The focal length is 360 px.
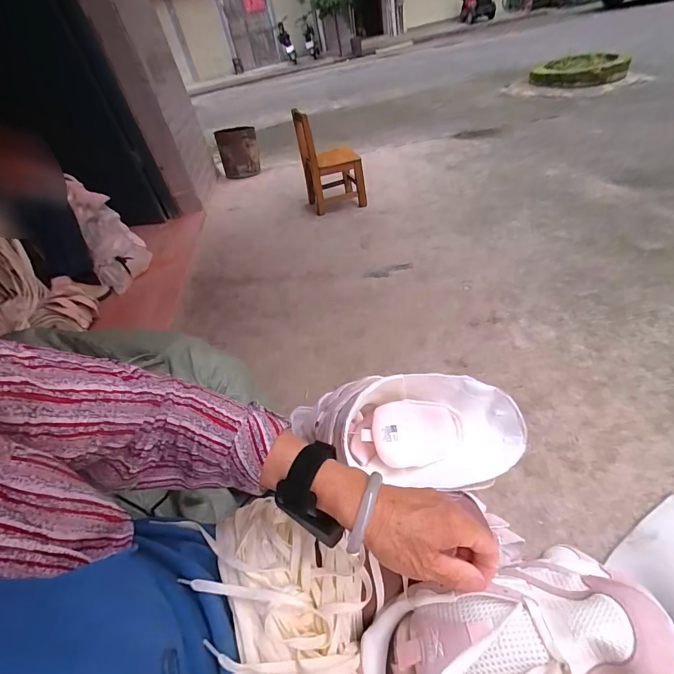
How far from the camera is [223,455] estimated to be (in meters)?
0.305

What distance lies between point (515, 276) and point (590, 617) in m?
1.228

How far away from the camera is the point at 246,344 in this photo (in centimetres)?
125.8

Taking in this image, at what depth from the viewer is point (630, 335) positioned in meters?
1.074

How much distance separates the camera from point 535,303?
1.228 meters

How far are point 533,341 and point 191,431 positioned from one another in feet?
3.514

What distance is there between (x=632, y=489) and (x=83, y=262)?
198.4 cm

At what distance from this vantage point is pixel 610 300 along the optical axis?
1.200 meters

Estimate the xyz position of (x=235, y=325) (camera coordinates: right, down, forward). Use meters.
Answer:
(-0.361, -0.042, 1.290)

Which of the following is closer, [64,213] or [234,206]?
[64,213]

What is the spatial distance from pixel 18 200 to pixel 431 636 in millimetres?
1914

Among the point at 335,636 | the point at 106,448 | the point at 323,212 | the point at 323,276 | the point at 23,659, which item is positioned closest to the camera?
the point at 23,659

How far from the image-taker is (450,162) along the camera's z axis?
2.553 metres

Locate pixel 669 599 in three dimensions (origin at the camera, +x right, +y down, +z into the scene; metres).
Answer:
(0.538, 0.426, 0.589)

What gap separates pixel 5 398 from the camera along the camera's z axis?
0.684 ft

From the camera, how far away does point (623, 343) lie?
3.457ft

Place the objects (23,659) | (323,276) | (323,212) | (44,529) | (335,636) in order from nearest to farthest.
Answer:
(23,659) < (44,529) < (335,636) < (323,276) < (323,212)

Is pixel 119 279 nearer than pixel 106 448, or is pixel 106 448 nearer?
pixel 106 448

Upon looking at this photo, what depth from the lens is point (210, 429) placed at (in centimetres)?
30.7

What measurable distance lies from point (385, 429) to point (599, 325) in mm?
984

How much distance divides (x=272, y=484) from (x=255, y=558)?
9.6 cm

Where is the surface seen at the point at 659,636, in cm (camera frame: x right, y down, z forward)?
(24.1, 22.4, 27.2)
